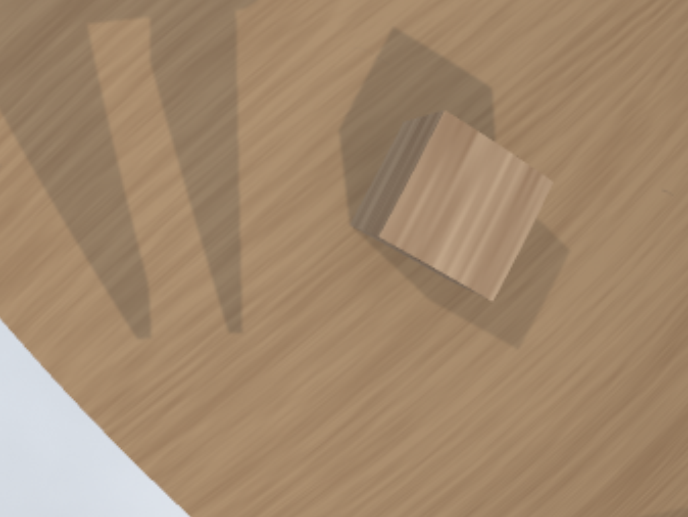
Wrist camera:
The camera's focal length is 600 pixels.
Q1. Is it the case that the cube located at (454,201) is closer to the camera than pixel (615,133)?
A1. yep

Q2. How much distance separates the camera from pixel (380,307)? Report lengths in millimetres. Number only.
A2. 178

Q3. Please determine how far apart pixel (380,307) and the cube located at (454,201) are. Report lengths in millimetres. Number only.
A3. 48

